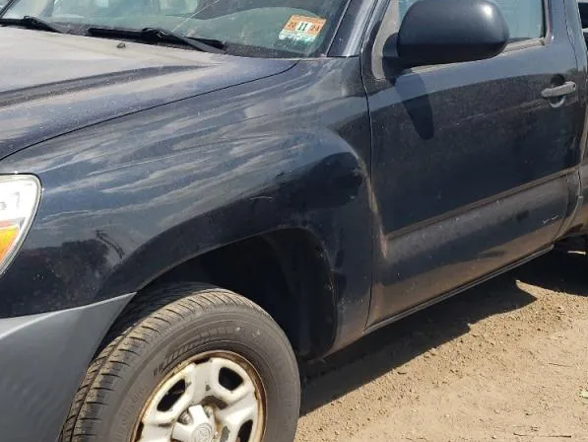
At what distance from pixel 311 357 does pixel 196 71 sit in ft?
3.27

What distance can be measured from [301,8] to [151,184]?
1.02 metres

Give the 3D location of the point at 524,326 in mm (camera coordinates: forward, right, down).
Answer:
(4690, 1094, 502)

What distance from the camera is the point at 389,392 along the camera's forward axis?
12.9ft

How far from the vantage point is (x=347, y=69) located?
296 cm

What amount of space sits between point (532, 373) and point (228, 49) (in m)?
2.04

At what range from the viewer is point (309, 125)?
281 cm

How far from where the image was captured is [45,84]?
269 cm

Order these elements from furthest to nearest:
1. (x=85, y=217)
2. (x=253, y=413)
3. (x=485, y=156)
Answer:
(x=485, y=156) > (x=253, y=413) > (x=85, y=217)

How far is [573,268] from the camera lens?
5.51 metres

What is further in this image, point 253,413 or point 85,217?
point 253,413

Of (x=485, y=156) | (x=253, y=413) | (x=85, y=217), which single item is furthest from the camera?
(x=485, y=156)

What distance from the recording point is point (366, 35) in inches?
120

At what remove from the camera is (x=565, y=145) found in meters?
3.96

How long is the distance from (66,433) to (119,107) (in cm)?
85

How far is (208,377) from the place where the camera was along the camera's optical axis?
8.65ft

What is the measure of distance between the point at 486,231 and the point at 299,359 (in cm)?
90

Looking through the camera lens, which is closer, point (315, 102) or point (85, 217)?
point (85, 217)

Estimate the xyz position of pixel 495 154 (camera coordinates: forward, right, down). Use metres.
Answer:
(3.55, 0.72, -0.24)

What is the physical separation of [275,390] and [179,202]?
709mm

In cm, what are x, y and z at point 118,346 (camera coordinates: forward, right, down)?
(239, -44, 32)

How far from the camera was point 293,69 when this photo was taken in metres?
2.88
